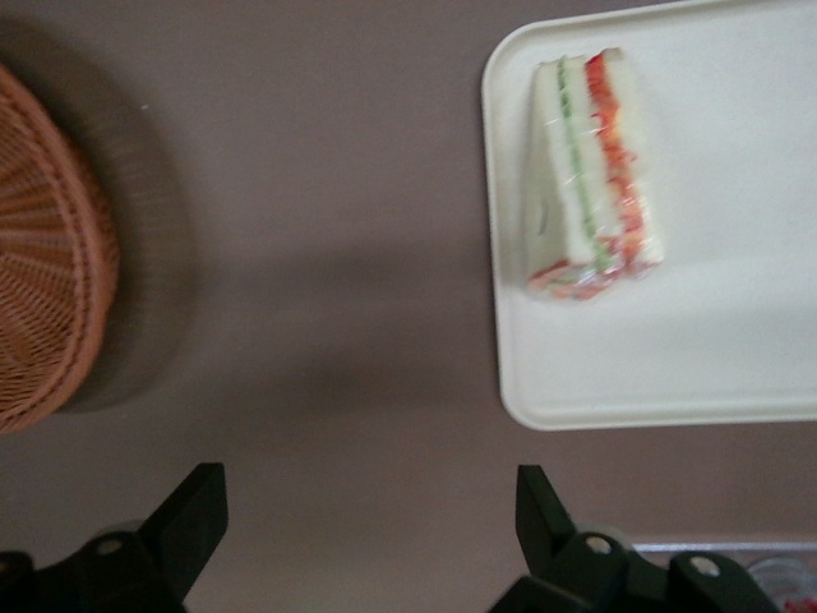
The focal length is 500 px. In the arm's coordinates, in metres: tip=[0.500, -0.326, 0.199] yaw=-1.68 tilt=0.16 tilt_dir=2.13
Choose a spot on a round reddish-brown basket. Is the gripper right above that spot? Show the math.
Round reddish-brown basket: pixel (58, 239)
Spot straight below the gripper: (429, 311)
Gap right in the image: about -0.266 m
Gap up in the image: about 0.053 m
Image right, in the arm's axes = (cos(yaw), sin(yaw)) = (cos(-1.68), sin(-1.68)) = (-0.109, -0.994)
Image up, in the arm's axes = (-sin(yaw), cos(yaw)) = (0.994, -0.109)
Move = gap right * image right + gap up * image up = -0.266 * (-0.109, -0.994) + 0.053 * (0.994, -0.109) = (0.082, 0.259) m
Target = tip + move = (0.500, -0.326) + (0.082, 0.259) = (0.582, -0.067) m
Distance to move = sqrt(0.082^2 + 0.259^2) = 0.272 m
Lined up (within 0.02 m)? 0.272 >= 0.02, so no
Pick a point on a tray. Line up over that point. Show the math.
Tray: pixel (707, 341)
Spot straight below the gripper: (429, 311)
Gap right in the image: about 0.193 m
Gap up in the image: about -0.017 m
Image right, in the arm's axes = (cos(yaw), sin(yaw)) = (cos(-1.68), sin(-1.68)) = (-0.109, -0.994)
Image up, in the arm's axes = (-sin(yaw), cos(yaw)) = (0.994, -0.109)
Move = gap right * image right + gap up * image up = 0.193 * (-0.109, -0.994) + (-0.017) * (0.994, -0.109) = (-0.038, -0.190) m
Target = tip + move = (0.500, -0.326) + (-0.038, -0.190) = (0.462, -0.516) m
Distance to move = sqrt((-0.038)^2 + (-0.190)^2) = 0.194 m
Lined up to begin with (within 0.02 m)? 0.194 >= 0.02, so no
